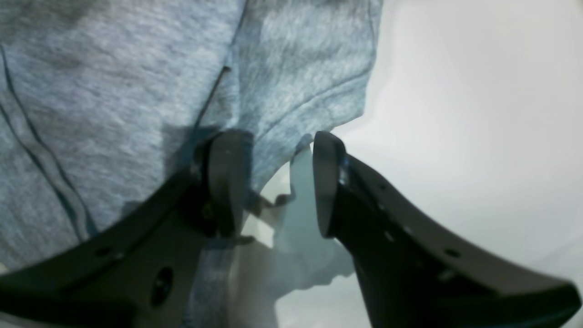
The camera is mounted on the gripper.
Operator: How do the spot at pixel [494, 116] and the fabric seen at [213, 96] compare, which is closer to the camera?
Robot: fabric seen at [213, 96]
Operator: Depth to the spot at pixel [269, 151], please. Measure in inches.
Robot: 4.3
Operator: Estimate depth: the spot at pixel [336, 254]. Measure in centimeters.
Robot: 14.6
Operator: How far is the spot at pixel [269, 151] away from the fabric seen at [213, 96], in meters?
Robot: 0.032
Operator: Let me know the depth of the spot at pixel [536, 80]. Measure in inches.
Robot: 5.2
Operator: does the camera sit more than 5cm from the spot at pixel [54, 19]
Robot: Yes
